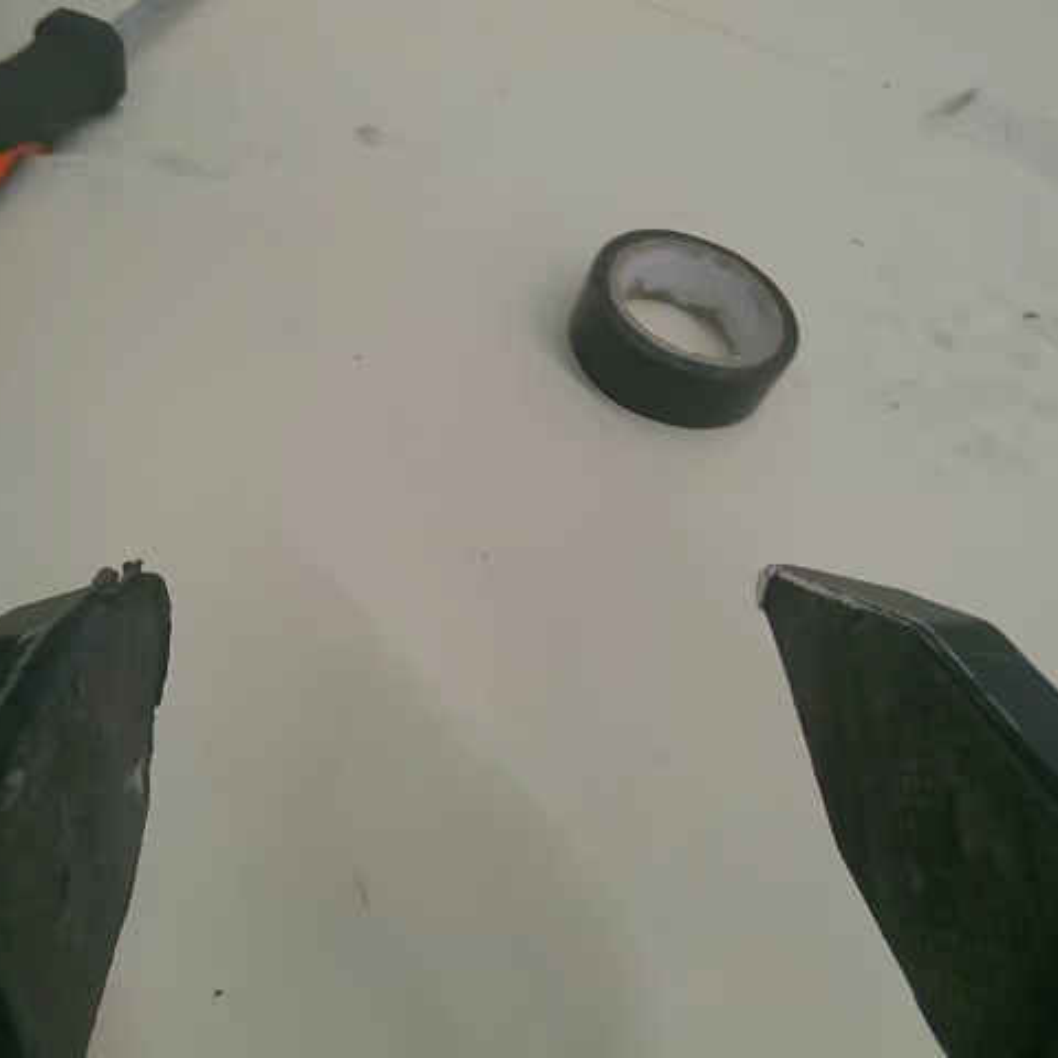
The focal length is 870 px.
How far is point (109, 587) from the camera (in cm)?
8.5
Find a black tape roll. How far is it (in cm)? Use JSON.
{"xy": [677, 386], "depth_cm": 19.4}
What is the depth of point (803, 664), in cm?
9.1
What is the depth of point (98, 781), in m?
0.07
